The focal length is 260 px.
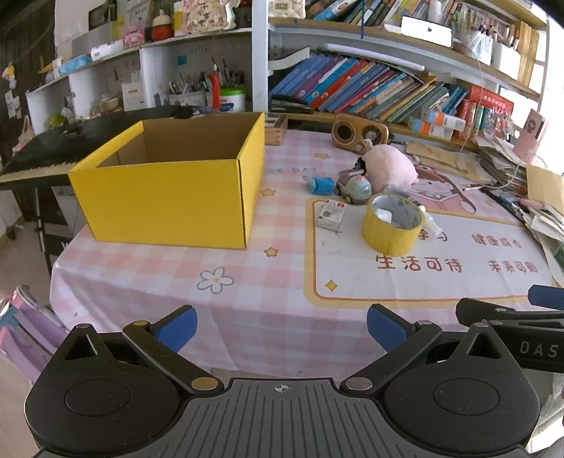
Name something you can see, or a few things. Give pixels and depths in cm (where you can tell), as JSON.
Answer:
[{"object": "yellow tape roll", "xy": [392, 224]}, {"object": "small white carton", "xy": [331, 216], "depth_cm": 35.7}, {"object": "open yellow cardboard box", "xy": [169, 197], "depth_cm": 27.3}, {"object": "black keyboard", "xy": [53, 155]}, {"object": "pink plush", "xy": [390, 165], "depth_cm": 38.6}, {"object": "blue roll", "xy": [320, 184], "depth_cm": 41.5}]

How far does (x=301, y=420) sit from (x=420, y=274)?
301 millimetres

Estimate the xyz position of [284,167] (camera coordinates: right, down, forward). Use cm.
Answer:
(0.3, -14.9, 50.4)

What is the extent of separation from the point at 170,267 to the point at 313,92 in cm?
67.0

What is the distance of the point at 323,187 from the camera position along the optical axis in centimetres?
41.7

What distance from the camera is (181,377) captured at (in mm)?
62

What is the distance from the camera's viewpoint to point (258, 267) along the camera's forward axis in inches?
11.90

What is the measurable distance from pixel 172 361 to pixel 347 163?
0.535 meters

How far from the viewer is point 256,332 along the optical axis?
11.06 inches

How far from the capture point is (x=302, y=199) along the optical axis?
1.362 ft

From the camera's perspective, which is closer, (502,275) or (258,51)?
(502,275)

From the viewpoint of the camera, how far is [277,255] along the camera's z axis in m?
0.317

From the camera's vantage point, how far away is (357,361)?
0.989 ft

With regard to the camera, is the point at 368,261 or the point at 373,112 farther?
the point at 373,112

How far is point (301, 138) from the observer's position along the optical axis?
2.113 ft

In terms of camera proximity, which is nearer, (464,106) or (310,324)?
(310,324)

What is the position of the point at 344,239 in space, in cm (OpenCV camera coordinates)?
(8.2, -0.5, 34.5)

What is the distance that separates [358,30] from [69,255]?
80.5 cm
